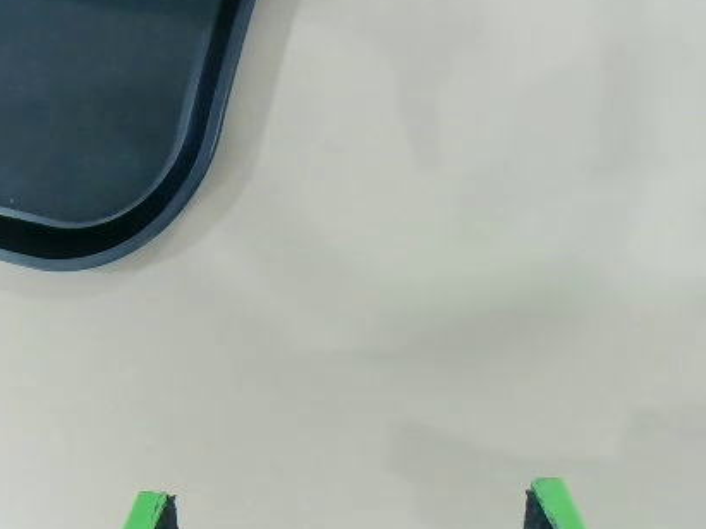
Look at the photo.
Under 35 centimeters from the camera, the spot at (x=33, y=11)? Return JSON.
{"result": true}
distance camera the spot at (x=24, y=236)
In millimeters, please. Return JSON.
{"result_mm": 207}
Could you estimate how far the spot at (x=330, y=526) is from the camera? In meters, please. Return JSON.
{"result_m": 0.228}
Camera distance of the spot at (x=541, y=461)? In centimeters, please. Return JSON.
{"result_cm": 22.5}
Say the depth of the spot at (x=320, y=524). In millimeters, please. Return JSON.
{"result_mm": 228}
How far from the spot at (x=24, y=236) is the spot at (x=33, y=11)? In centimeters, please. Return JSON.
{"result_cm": 8.6}
